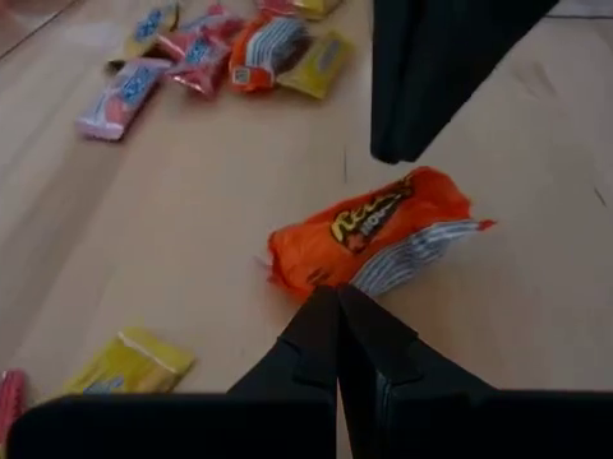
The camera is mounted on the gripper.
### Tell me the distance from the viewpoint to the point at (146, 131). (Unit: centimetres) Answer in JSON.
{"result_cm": 19.1}

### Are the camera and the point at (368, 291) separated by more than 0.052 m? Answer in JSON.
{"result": true}

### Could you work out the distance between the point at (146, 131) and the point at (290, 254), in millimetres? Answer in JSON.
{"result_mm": 112}

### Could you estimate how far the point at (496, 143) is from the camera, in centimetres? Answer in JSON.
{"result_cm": 18.7}

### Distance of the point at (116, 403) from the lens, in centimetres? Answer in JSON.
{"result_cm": 3.4}

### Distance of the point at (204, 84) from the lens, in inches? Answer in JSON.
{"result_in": 8.0}

